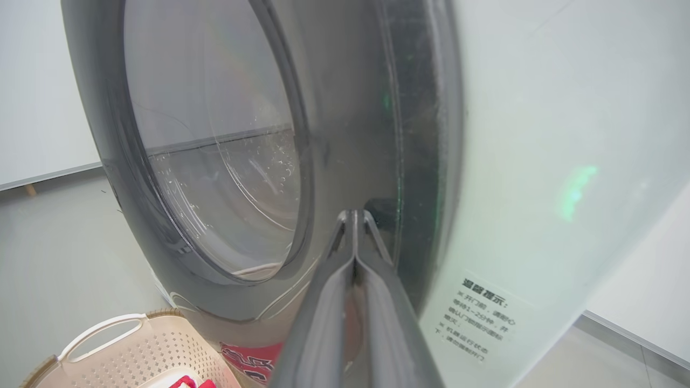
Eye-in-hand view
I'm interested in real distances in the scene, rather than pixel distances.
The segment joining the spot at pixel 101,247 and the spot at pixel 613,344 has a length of 1.361m.
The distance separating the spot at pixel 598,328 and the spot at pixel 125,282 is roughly 1.193m.
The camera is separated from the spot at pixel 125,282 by 0.616m.
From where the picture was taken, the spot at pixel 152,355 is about 0.402m away.
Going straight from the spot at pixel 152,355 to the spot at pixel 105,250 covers 0.473m.
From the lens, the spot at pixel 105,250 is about 0.695m away.
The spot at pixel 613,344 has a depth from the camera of 0.623m.
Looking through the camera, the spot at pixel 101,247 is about 0.703m away.
